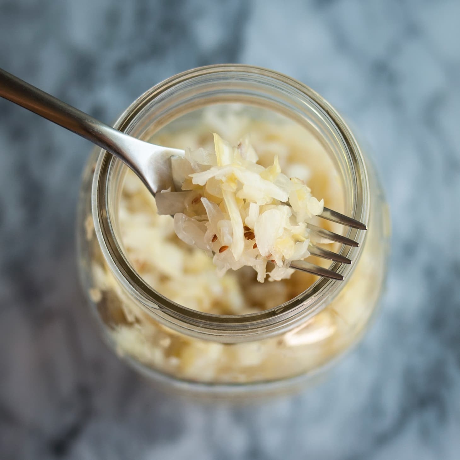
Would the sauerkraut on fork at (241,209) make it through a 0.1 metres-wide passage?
yes
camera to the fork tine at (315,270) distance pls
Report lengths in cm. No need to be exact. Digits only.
25
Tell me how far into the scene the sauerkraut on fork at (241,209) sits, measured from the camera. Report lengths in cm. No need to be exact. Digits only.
25
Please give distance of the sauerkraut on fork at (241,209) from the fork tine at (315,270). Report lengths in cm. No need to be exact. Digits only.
3
